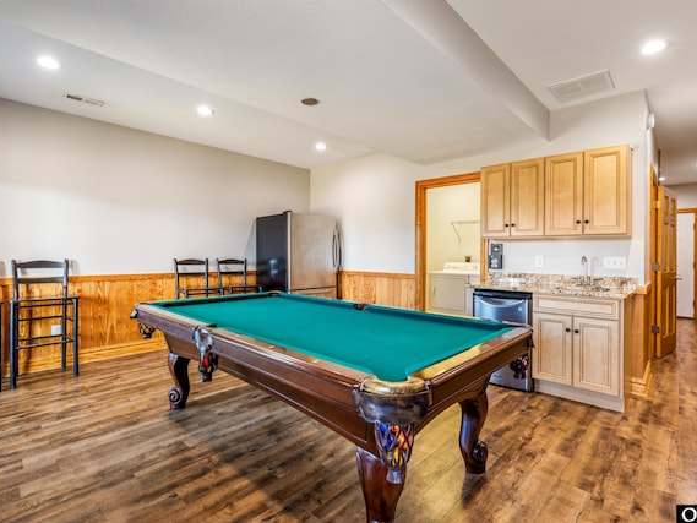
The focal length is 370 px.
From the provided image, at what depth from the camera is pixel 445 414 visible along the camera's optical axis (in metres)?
2.60

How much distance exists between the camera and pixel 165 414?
8.43 feet

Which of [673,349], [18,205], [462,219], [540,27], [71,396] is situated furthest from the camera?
[462,219]

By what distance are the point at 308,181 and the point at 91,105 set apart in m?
3.11

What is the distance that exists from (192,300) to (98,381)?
4.41 ft

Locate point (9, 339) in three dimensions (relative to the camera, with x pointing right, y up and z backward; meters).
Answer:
(-3.11, -0.72, -3.35)

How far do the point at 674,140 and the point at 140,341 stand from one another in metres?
6.72

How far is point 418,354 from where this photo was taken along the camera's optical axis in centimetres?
143

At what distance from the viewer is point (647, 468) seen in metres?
1.96

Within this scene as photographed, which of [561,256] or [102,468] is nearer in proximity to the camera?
[102,468]

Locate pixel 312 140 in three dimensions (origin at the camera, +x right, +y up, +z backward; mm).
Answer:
(-436, 1487, -4520)

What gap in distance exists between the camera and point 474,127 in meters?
3.13

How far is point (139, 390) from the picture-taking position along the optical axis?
304cm

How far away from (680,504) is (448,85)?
2.50 m

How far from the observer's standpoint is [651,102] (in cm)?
336

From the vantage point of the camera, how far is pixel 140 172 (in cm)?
422

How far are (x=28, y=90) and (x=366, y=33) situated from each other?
316 centimetres

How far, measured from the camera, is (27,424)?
242 cm

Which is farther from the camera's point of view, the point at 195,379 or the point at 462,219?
the point at 462,219

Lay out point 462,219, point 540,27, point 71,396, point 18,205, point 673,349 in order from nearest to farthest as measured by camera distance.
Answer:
point 540,27 < point 71,396 < point 18,205 < point 673,349 < point 462,219

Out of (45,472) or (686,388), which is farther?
(686,388)

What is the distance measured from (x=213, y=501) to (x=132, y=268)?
3.25m

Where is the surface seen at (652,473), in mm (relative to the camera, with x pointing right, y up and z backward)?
(1568, -1095, -1916)
